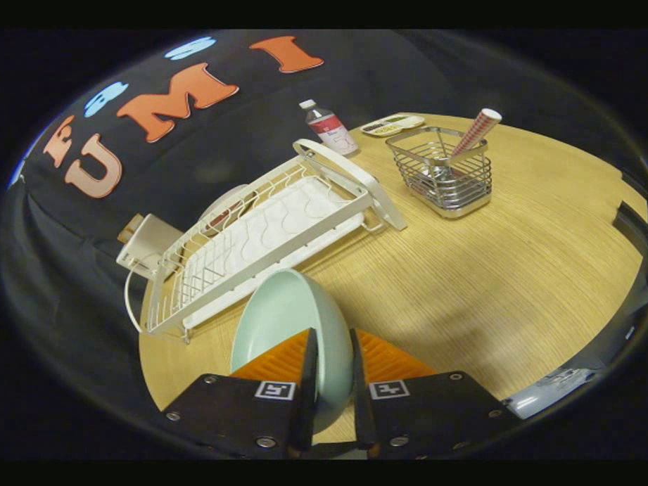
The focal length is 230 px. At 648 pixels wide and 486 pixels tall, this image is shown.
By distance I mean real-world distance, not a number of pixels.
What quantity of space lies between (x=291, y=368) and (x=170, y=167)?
30.75 inches

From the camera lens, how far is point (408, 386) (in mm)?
61

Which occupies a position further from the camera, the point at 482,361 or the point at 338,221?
the point at 338,221

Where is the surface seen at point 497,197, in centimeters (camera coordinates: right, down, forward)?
(20.7, -6.6, 21.4)

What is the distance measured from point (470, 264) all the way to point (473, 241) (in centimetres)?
3.1

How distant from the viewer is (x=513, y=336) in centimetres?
12.1

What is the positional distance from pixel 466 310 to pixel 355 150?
42.5cm

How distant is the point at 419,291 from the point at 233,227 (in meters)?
0.390

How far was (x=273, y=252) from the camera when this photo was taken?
0.230 meters

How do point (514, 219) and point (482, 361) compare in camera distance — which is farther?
point (514, 219)

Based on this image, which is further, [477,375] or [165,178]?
[165,178]

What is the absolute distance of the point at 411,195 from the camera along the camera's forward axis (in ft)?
0.941

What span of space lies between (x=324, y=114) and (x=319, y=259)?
1.075 ft

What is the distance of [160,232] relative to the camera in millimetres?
533

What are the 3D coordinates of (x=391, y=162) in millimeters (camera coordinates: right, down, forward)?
(120, -166, 379)

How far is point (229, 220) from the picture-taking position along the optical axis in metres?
0.505

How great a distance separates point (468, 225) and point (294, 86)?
66.0cm

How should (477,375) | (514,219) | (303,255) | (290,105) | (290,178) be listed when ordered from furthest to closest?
1. (290,105)
2. (290,178)
3. (303,255)
4. (514,219)
5. (477,375)

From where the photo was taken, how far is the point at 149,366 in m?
0.308

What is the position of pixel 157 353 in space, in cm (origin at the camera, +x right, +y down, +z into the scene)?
(-34.0, 25.1, 32.3)

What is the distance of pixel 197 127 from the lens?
21.10 inches

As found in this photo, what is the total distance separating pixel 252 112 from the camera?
56.3 cm

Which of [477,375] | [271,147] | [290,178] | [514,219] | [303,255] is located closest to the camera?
[477,375]
